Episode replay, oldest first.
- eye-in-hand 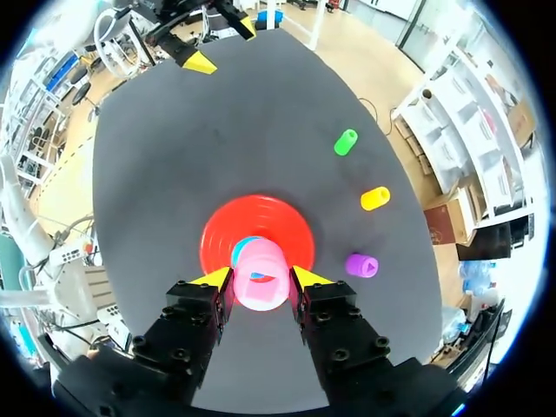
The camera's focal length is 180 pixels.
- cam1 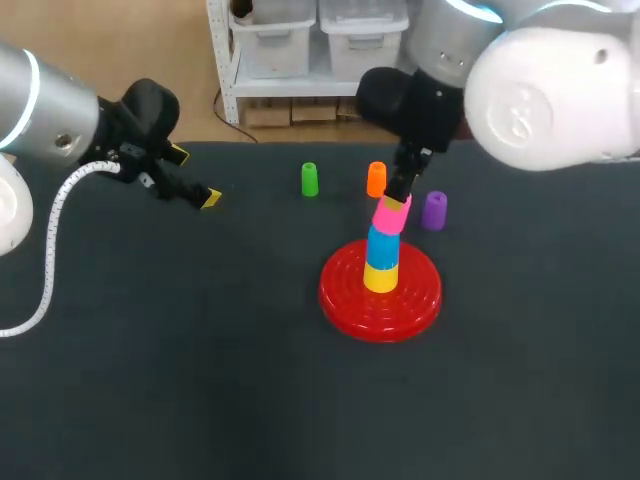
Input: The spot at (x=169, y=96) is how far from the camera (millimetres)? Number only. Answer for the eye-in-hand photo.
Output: 345
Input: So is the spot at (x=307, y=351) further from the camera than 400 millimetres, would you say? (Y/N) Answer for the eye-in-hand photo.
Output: N
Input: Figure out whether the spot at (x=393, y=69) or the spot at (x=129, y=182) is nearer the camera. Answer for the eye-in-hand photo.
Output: spot at (x=129, y=182)
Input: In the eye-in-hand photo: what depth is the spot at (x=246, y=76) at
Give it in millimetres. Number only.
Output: 353
